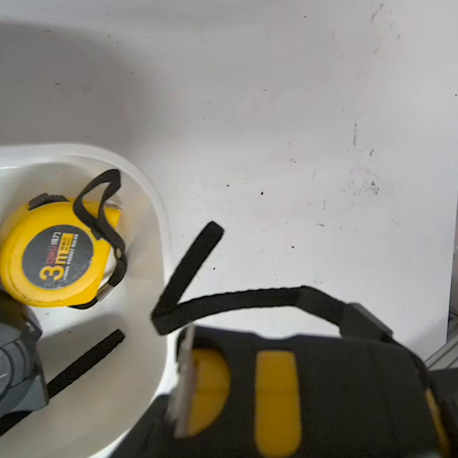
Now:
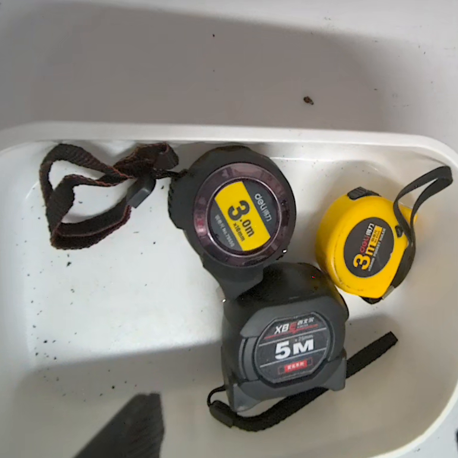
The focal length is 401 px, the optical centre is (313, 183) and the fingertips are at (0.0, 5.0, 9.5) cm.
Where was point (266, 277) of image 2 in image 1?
out of view
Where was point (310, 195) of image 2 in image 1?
out of view
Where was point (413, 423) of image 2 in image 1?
[127, 416]
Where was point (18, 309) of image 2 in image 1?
out of view
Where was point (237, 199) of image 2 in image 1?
out of view
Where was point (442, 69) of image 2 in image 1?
[144, 59]
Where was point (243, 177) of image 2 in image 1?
out of view
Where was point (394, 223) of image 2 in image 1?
[86, 227]
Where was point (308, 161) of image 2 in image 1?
out of view
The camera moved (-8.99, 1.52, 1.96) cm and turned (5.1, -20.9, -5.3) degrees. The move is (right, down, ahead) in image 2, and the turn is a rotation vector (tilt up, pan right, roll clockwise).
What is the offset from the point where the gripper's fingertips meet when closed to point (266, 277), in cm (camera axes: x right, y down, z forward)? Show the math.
In image 1: out of view, so can't triangulate
Estimated depth ~ 21.5 cm
Right of the camera ~ -2.5 cm
Down from the camera ~ 4.7 cm
Offset = (right, down, depth) - fingertips = (-2.5, 4.7, 21.5) - (0.0, 5.0, 9.5) = (-2.5, -0.3, 12.0) cm
Between the fingers? no
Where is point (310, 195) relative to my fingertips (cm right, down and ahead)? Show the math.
In image 1: out of view, so can't triangulate
Estimated depth ~ 24.7 cm
Right of the camera = (x - centre x) * depth / focal length = (310 - 313) * 24.7 / 401 = -0.2 cm
Down from the camera = (y - centre y) * depth / focal length = (195 - 183) * 24.7 / 401 = 0.7 cm
Offset = (right, down, depth) - fingertips = (-0.2, 0.7, 24.7) - (0.0, 5.0, 9.5) = (-0.2, -4.3, 15.2) cm
Between the fingers? no
